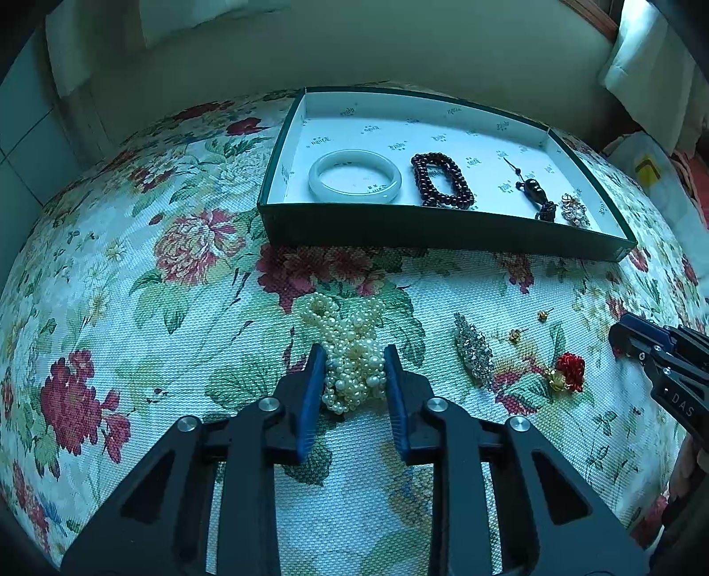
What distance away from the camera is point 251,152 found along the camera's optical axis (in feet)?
0.746

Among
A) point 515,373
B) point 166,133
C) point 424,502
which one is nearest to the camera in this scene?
point 424,502

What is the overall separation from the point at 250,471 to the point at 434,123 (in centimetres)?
35.0

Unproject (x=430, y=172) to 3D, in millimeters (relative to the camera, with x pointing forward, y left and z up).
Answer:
(217, -66, 99)

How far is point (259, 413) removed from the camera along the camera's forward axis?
0.072 metres

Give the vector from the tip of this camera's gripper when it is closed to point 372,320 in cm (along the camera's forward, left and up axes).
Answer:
(0.9, -1.0, 1.7)

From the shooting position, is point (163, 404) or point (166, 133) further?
point (166, 133)

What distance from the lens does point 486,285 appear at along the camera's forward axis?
16.0 cm

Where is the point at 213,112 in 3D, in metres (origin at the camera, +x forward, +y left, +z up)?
(0.336, 0.229, 0.284)

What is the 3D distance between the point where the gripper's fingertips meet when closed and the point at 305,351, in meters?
0.025

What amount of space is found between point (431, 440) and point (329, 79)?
0.552m

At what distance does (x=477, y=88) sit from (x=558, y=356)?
23.04 inches

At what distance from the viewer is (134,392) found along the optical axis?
10.9cm

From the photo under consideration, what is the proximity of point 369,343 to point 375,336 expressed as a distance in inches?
0.49

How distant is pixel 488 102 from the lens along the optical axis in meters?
0.465

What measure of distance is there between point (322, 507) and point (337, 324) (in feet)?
0.299

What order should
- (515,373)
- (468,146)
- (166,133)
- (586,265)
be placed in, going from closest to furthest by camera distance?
(515,373)
(586,265)
(468,146)
(166,133)

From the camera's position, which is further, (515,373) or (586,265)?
(586,265)

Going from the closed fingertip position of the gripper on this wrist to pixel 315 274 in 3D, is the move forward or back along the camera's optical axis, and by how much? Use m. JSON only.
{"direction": "forward", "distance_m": 0.027}

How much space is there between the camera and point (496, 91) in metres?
0.440

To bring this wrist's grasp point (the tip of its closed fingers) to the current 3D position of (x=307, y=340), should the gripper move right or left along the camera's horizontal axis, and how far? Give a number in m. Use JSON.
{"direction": "left", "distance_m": 0.023}

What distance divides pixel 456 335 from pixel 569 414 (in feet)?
0.314

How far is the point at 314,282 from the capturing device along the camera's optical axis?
0.506ft

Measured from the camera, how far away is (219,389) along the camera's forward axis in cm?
11.9

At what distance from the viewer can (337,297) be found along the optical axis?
150 mm

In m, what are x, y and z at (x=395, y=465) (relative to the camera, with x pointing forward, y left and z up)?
(0.105, -0.019, -0.082)

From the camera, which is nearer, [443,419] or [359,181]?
[443,419]
